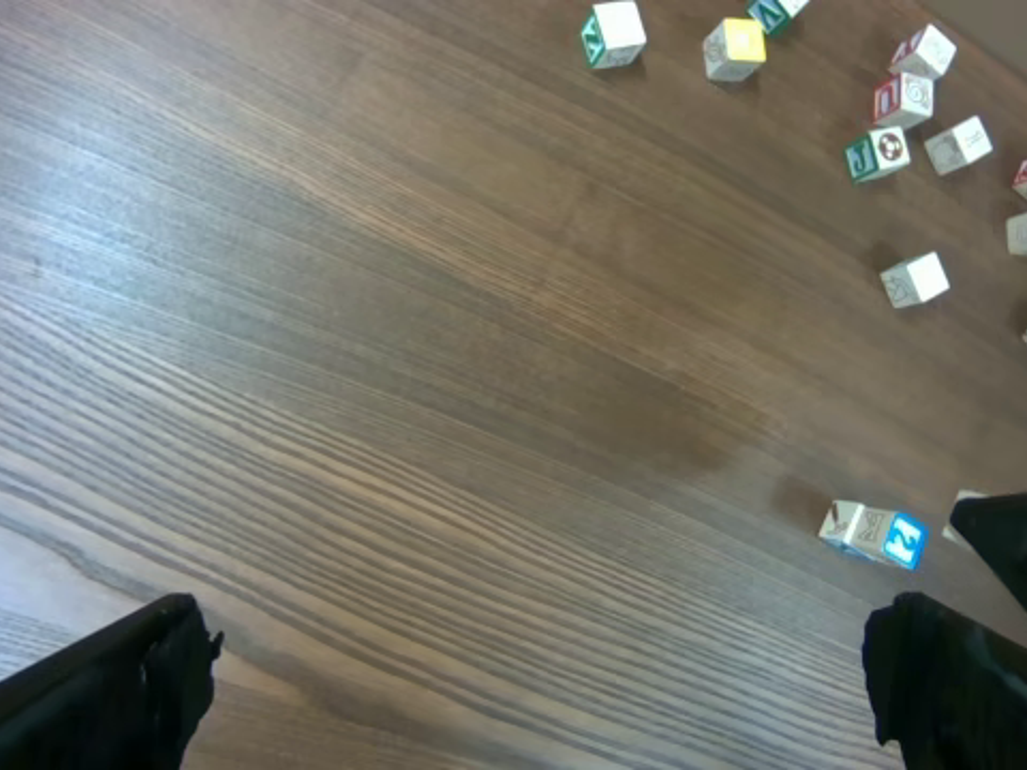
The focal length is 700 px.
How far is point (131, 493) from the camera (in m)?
0.379
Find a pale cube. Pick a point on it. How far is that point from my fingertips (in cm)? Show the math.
Where the fingertips would meet: at (541, 632), depth: about 9.5 cm
Pale cube: at (612, 33), depth: about 45.3 cm
Forward = object depth - fingertip depth = 45.3 - 9.5 = 35.8 cm
Right of the fingertips: about 4.3 cm
Down from the fingertips: about -26.6 cm
Straight-line distance = sqrt(forward^2 + right^2 + down^2) = sqrt(35.8^2 + 4.3^2 + (-26.6)^2) = 44.8 cm
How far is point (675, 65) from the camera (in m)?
0.499
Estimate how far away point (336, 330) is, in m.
0.417
